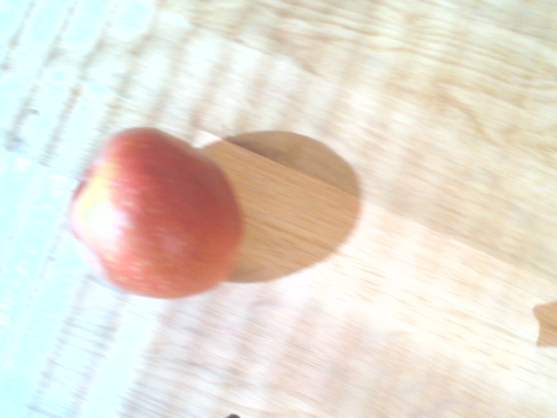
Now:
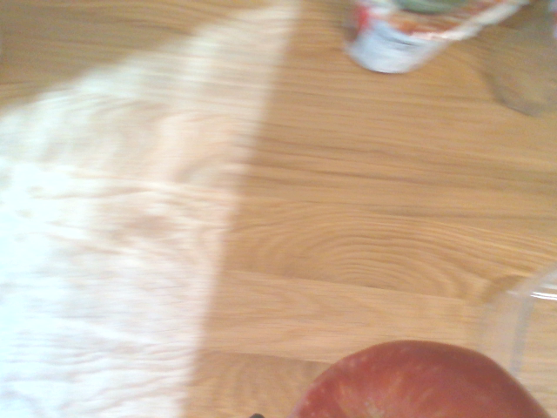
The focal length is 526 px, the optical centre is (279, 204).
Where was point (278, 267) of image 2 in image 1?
out of view
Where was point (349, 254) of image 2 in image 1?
out of view
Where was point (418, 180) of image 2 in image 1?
out of view
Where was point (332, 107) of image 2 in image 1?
out of view
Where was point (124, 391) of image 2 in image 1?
out of view
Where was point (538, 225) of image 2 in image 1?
out of view
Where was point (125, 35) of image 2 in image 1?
out of view
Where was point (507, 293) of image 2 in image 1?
out of view
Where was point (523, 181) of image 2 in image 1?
out of view
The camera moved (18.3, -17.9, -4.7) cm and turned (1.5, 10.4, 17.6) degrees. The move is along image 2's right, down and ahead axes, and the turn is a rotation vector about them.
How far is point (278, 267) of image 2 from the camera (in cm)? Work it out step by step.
Match in image 1: out of view, so can't triangulate
Estimated depth: about 33.5 cm
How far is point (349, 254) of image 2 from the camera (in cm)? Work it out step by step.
Match in image 1: out of view, so can't triangulate
Estimated depth: about 33.8 cm
